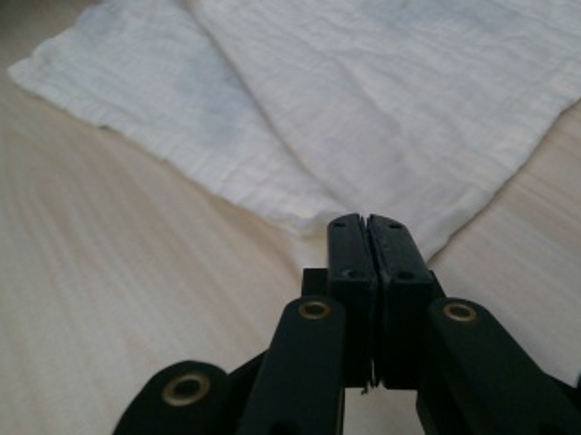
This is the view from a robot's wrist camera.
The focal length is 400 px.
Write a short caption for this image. Black gripper at a white cloth's corner
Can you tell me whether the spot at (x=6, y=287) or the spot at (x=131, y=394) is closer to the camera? the spot at (x=131, y=394)
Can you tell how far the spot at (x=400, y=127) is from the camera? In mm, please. 177 mm
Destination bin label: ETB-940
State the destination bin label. The destination bin label is ETB-940.
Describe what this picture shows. A black robotic gripper with closed jaws is positioned at the corner of a white, wrinkled cloth lying on a light wood-grain surface.
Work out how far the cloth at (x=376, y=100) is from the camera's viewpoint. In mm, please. 188 mm
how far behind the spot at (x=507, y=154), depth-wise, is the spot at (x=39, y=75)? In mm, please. 102 mm
